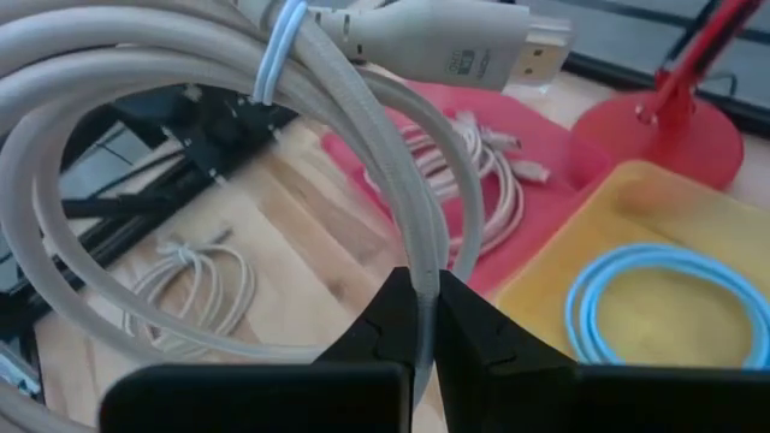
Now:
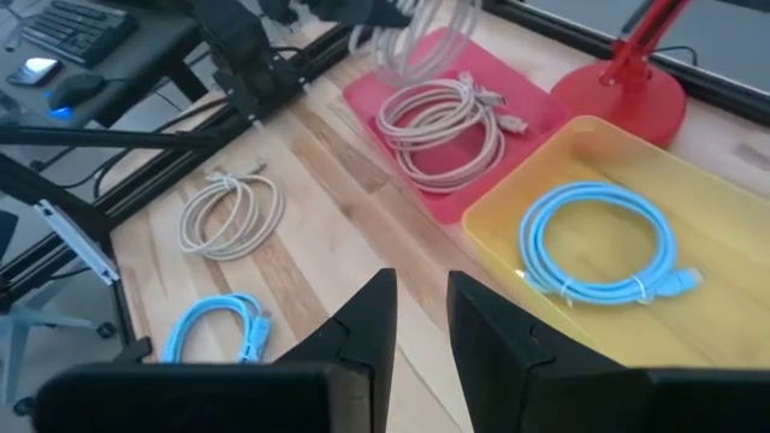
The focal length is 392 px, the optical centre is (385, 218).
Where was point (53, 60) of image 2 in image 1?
out of view
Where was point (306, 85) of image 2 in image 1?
[276, 132]
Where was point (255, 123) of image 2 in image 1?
[217, 179]
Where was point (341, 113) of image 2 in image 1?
[320, 164]
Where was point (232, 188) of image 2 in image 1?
[190, 262]
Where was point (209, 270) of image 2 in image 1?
hidden
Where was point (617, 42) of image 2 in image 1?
[660, 72]
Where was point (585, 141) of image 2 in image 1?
[630, 191]
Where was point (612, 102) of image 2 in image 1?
[645, 141]
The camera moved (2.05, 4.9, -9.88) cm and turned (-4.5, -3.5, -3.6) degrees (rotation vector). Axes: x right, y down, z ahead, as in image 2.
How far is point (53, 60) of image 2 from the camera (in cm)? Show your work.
Match in image 1: out of view, so can't triangulate
Depth ~ 89.2 cm
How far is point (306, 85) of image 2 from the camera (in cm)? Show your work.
Match in image 1: (276, 132)
Lens distortion: small
With the camera's turn undone = (276, 132) rotated by (4.5, 3.5, 3.6) degrees = (306, 95)
Shift in y = 95 - 85 = 10 px
Pixels from centre = 95 - 218 = -123 px
Depth = (focal length * move down - pixels from centre * move ahead) / shift = (392 * 4.9 - (-123) * (-9.88)) / 10 = (1920.8 - 1215.24) / 10 = 705.56 / 10 = 70.6 cm
